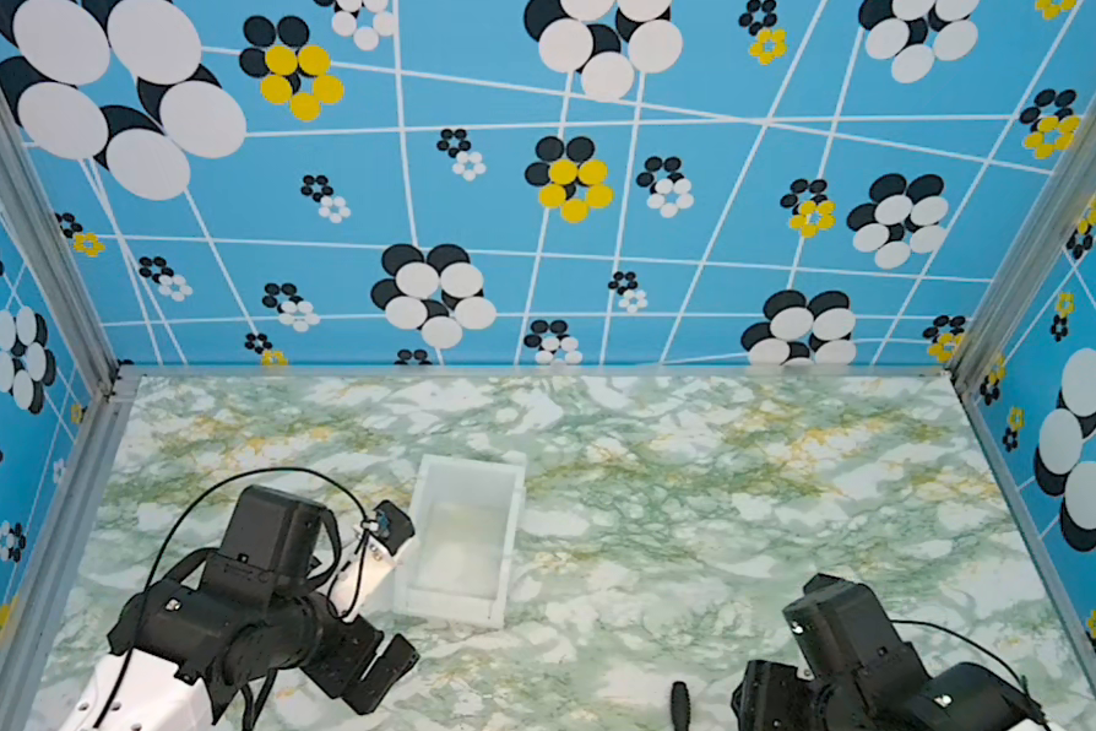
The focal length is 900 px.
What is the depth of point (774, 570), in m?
1.032
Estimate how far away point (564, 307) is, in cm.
119.5
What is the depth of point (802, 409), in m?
1.185
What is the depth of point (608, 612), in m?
0.992
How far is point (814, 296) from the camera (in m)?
1.176
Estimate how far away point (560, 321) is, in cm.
121.2
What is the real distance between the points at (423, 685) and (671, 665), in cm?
26.2
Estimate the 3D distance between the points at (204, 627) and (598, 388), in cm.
77.4
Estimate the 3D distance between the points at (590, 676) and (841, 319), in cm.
60.8
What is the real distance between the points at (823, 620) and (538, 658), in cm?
37.7
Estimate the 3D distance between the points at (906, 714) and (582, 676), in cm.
41.3
